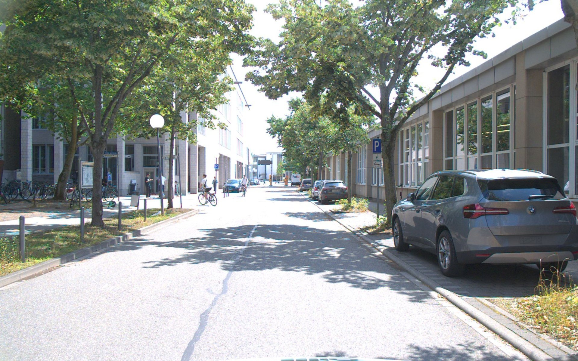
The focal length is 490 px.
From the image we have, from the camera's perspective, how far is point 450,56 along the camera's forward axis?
39.3 ft

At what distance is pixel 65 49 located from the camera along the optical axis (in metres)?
12.1

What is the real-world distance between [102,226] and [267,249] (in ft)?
19.6

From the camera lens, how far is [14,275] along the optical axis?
7571mm

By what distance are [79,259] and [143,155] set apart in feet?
133

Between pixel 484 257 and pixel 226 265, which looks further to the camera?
pixel 226 265

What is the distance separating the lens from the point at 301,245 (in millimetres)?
11576

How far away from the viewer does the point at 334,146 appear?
25.7m

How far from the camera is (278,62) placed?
14.4 metres

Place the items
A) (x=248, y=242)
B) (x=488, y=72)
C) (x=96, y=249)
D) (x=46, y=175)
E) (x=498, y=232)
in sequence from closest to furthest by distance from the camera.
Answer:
(x=498, y=232) → (x=96, y=249) → (x=248, y=242) → (x=488, y=72) → (x=46, y=175)

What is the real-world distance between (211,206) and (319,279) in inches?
855

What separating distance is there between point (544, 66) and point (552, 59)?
0.90 metres

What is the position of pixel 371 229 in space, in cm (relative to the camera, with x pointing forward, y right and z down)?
(1412, 228, 145)

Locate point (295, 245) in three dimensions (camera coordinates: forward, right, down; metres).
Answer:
(11.71, 0.04, 1.55)

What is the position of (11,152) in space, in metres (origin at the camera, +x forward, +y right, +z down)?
(49.29, -28.59, -2.38)

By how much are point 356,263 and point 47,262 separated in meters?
5.61

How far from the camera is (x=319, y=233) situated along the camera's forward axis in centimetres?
1413

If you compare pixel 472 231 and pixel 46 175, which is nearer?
pixel 472 231

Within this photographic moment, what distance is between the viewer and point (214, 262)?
29.6 ft

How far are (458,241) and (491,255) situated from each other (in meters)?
0.57

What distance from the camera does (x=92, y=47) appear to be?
37.5 ft

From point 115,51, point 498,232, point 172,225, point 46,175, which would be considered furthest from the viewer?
point 46,175

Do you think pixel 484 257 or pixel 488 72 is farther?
pixel 488 72
